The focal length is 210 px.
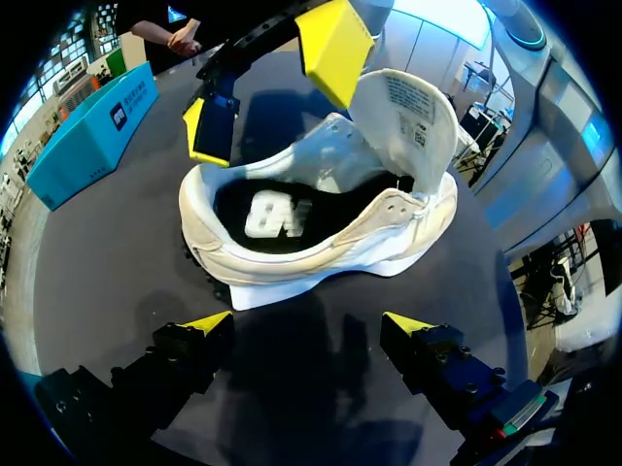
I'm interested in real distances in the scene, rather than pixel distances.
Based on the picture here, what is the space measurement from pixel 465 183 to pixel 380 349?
0.326m

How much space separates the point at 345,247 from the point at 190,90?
1.984ft

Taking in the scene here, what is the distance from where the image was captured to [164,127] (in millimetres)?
299

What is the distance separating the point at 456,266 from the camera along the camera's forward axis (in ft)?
0.698

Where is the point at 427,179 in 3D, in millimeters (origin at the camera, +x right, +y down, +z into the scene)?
(74, -37, 110)

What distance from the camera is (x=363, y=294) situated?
190 mm

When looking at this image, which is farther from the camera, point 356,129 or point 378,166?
point 378,166

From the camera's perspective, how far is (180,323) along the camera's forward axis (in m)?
0.159

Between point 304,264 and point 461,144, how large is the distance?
7.298 feet

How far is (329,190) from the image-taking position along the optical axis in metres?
0.179

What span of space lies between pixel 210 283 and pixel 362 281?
151 millimetres

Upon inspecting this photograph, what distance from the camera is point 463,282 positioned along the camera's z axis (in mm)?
203

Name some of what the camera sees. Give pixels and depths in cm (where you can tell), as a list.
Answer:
- shoe [330,243]: 11.2 cm
- white logo [271,215]

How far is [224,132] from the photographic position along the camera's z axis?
0.297 feet

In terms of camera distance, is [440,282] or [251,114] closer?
[440,282]

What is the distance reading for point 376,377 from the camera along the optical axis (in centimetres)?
15.3

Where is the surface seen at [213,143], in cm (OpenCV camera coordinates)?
(-4.7, -4.6, 8.5)

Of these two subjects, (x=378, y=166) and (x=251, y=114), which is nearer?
(x=378, y=166)
